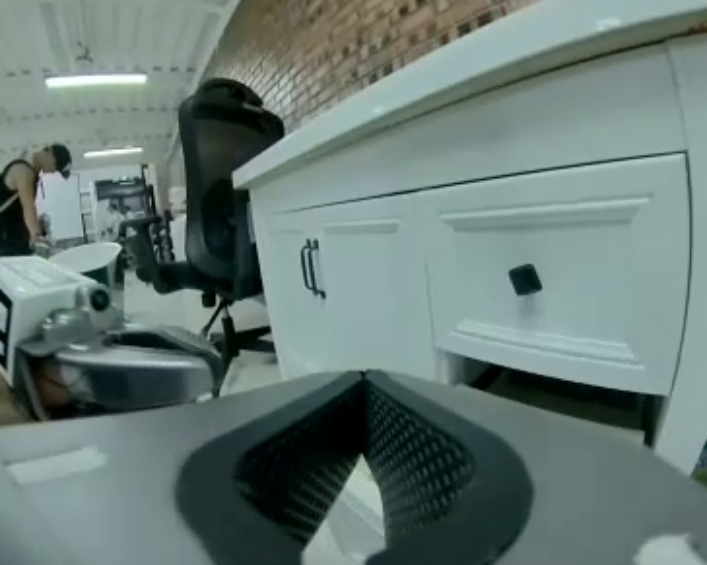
- Given the spot at pixel column 181, row 76 and the spot at pixel column 168, row 266, return the one farther from the camera.
- the spot at pixel column 181, row 76
- Is the spot at pixel column 472, row 28 more distant from the camera than 0.2 m?
- yes
- What is the true 3D distance from the office chair located at column 216, row 191 to the spot at pixel column 342, row 0? Round it.
- 0.92 m
